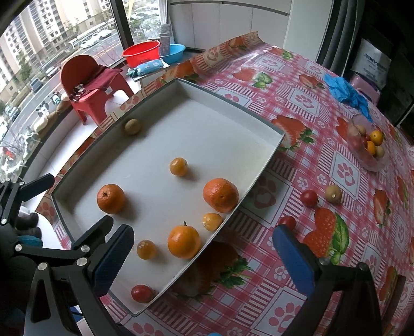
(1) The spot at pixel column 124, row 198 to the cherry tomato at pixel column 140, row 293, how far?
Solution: 12 cm
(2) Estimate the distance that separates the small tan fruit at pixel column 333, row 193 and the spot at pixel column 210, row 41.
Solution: 172 cm
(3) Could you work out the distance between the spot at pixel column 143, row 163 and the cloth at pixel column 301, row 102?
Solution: 33 cm
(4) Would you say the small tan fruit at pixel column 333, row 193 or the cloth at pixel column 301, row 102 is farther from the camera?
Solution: the cloth
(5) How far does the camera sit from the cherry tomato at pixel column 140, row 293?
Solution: 13 cm
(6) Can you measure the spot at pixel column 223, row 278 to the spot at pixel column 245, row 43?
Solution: 60 cm
